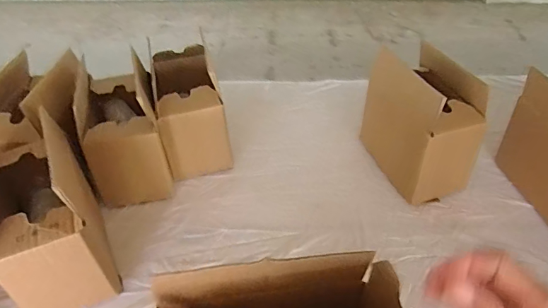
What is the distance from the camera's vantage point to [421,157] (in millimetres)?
527

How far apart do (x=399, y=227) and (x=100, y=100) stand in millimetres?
475

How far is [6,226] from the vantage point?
41.5cm

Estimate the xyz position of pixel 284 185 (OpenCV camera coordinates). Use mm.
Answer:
(16, 46, 616)

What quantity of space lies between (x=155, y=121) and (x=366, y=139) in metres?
0.32

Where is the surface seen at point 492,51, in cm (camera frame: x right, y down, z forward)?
(133.1, -62.7, 255.6)

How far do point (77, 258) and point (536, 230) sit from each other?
54.7cm

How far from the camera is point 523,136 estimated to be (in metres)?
0.58

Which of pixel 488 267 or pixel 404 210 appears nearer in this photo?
pixel 488 267

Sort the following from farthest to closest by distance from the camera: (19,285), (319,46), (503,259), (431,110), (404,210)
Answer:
(319,46), (404,210), (431,110), (19,285), (503,259)

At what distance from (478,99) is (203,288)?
1.364ft

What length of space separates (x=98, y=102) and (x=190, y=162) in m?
0.18

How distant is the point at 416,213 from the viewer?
561 millimetres

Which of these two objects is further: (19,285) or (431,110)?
(431,110)

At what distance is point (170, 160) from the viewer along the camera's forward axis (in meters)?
0.62

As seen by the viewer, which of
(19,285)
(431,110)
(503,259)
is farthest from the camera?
(431,110)

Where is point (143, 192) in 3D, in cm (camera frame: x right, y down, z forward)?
(-18.5, 5.5, 60.6)

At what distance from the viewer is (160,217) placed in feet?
1.94

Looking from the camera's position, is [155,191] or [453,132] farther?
[155,191]

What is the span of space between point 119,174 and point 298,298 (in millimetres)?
332

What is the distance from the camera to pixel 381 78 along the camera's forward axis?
23.74 inches

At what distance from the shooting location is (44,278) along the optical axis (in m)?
0.43

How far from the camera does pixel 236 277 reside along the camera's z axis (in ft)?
1.03
